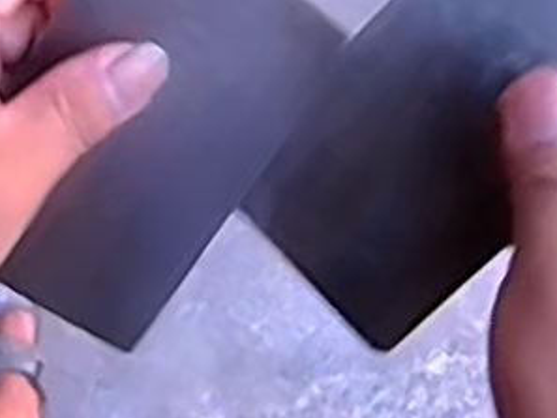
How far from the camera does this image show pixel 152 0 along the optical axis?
326mm

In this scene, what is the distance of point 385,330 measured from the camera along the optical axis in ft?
1.202

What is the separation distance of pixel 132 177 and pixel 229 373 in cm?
106.7

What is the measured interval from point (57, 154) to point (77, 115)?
0.47 inches

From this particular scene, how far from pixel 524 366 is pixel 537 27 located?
9.8 centimetres

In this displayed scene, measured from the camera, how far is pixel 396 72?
35.1 cm

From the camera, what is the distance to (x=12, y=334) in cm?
131.5

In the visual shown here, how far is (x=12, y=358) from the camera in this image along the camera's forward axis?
125.0cm

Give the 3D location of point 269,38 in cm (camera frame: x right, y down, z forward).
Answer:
(-0.3, -4.7, 32.8)

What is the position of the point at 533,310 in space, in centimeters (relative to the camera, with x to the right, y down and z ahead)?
(6.3, 2.5, 30.5)

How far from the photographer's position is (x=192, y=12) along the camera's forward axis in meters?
0.326

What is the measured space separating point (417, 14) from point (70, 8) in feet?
0.327

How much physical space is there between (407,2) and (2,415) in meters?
0.954

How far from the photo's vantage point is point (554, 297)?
0.304 m

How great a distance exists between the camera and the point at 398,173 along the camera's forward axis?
0.356 meters

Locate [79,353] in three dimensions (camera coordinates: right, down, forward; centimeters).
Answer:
(-22.0, 15.9, 132.6)

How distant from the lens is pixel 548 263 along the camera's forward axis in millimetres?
306

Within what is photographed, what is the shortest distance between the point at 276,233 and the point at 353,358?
43.12 inches
